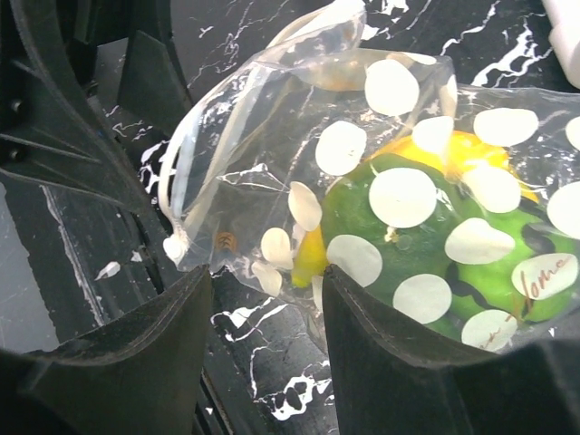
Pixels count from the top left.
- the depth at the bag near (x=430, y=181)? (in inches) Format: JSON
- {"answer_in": 7.2}
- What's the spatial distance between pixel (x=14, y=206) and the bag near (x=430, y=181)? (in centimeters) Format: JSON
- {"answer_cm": 43.0}
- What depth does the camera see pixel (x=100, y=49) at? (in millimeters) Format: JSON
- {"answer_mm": 408}
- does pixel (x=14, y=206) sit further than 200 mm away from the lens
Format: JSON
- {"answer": true}
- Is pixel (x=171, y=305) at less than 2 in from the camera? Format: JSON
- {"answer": false}
